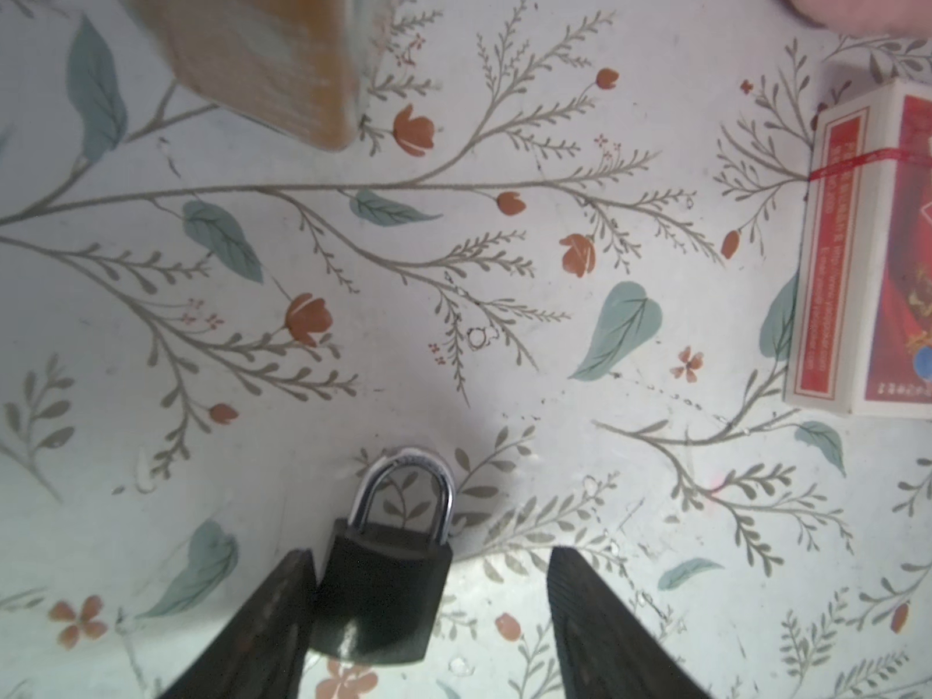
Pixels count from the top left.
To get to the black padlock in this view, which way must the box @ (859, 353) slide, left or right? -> Left.
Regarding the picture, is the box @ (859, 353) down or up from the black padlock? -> Up.
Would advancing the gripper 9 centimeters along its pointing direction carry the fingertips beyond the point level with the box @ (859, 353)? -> Yes.
